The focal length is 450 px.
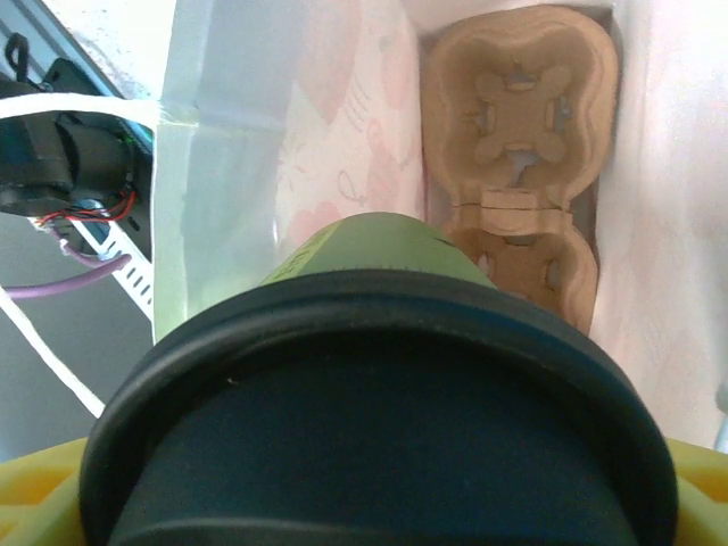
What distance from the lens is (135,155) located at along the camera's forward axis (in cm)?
39.1

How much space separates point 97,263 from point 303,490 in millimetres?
468

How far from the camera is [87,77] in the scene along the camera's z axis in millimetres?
401

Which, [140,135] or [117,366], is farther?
[117,366]

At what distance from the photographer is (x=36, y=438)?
18.89 inches

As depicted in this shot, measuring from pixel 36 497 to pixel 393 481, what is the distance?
0.181 ft

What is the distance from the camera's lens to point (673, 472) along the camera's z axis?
0.062 m

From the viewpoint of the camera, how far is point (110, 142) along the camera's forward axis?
1.206 ft

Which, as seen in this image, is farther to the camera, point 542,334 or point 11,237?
point 11,237

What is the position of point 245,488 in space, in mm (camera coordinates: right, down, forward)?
(-12, 21, 45)

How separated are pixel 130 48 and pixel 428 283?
0.443 m

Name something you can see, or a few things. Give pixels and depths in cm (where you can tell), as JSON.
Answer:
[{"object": "takeout coffee", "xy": [375, 445], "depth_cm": 4.7}, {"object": "pulp carrier", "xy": [518, 148]}]

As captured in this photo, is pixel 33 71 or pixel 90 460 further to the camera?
pixel 33 71

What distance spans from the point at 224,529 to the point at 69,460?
0.046 m

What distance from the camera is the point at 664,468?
62 millimetres

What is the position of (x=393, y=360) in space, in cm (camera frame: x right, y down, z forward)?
(0.3, 1.0, 5.5)

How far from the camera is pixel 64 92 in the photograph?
0.400m

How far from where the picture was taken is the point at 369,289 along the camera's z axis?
0.173 feet
